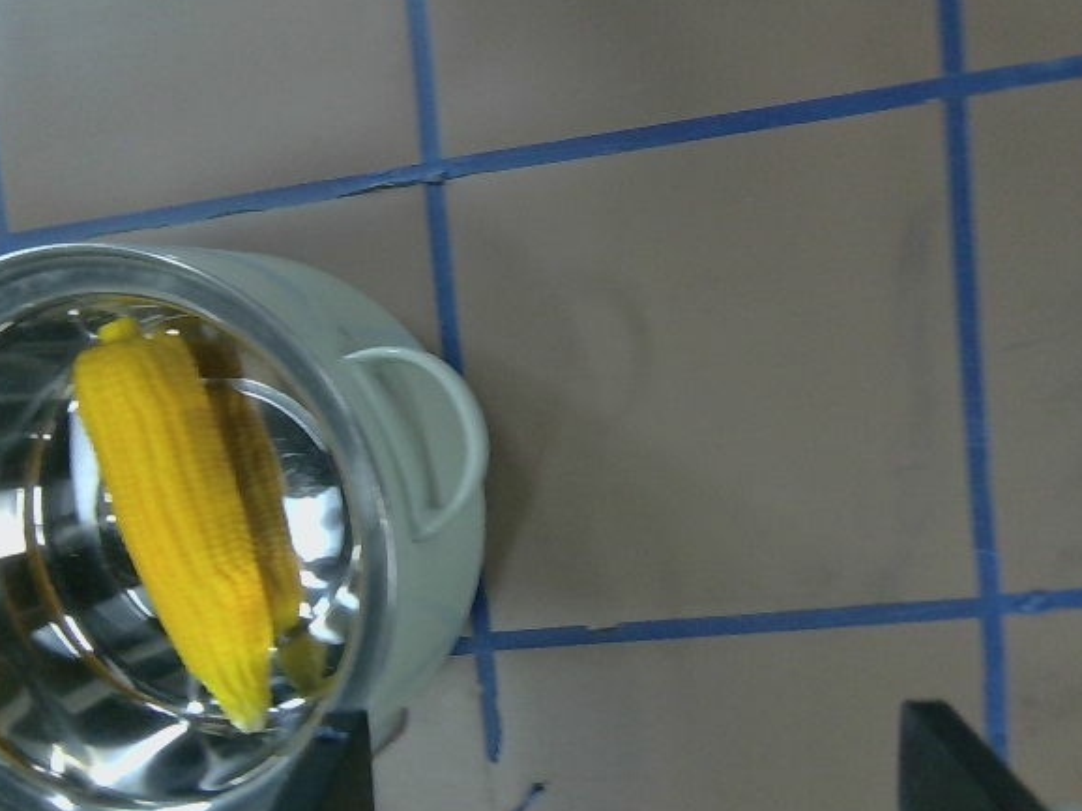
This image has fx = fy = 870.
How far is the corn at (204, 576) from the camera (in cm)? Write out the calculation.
True size ≈ 18.7 cm
Edges: (116, 321), (257, 729)
Size in pixels = √((257 − 116)² + (729 − 321)²) = 432 px
Depth = focal length × true size / size in pixels = 870 × 18.7 / 432 = 37.7 cm
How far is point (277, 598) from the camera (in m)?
0.40
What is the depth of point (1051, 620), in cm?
39.9
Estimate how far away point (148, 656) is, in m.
0.42
